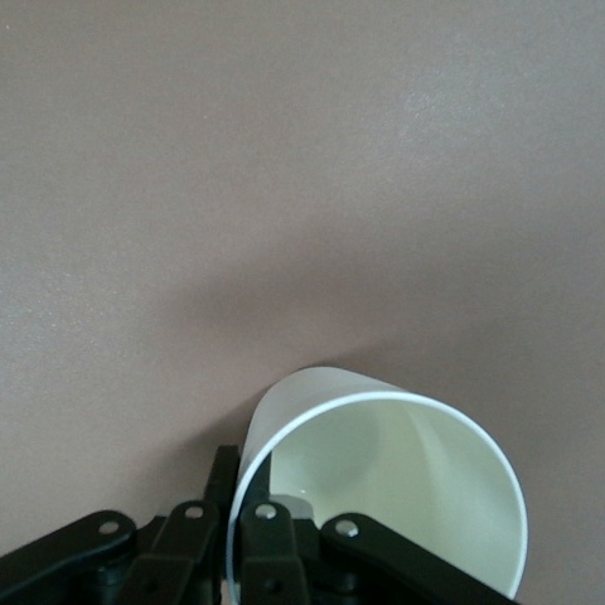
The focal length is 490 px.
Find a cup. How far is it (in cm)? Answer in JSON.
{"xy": [357, 444], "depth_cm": 20.2}
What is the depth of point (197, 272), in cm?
19.7
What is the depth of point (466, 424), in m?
0.132
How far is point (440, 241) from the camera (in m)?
0.209
